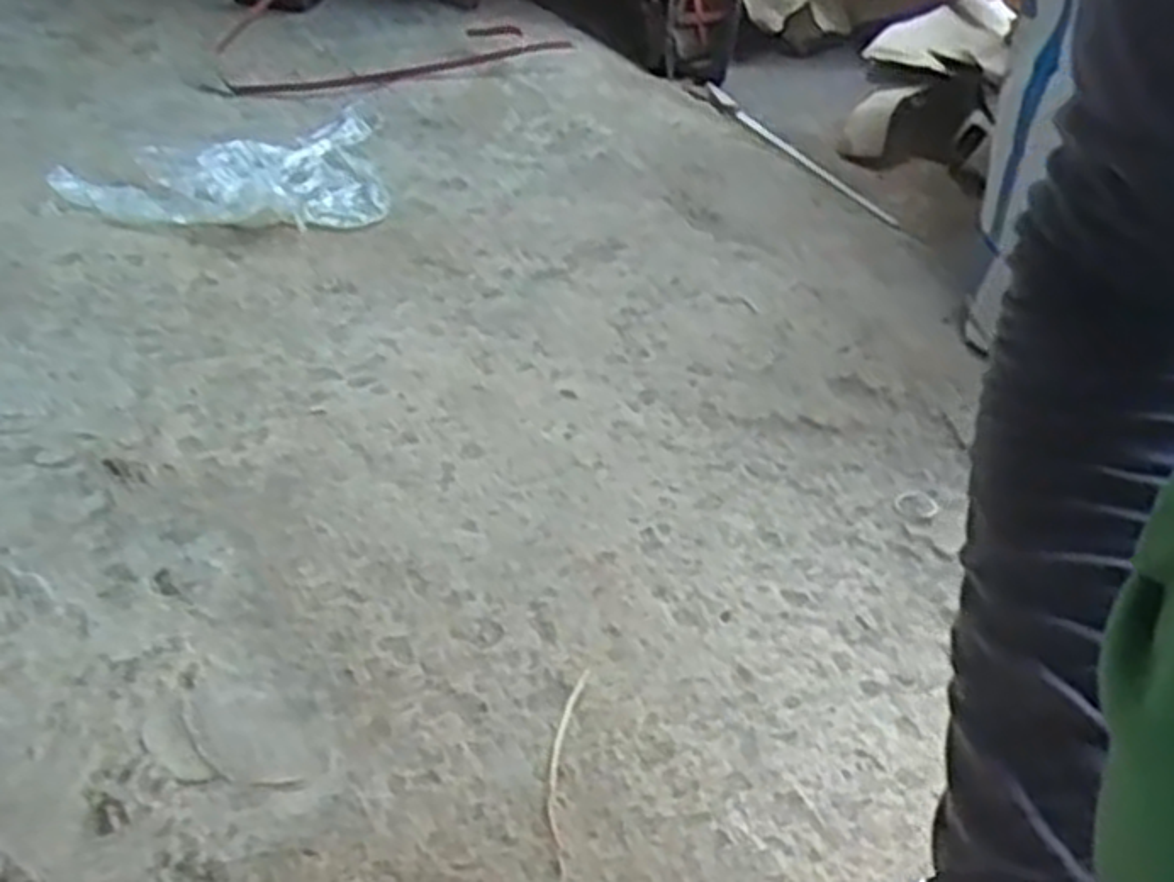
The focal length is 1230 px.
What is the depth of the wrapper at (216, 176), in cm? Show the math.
Endpoints: (49, 185), (373, 123)
True span ≈ 23.7 cm
Apparent span = sqrt((373 - 49)^2 + (185 - 123)^2) = 330 px
Distance from the camera = focal length * true span / apparent span = 1230 * 23.7 / 330 = 88.3 cm
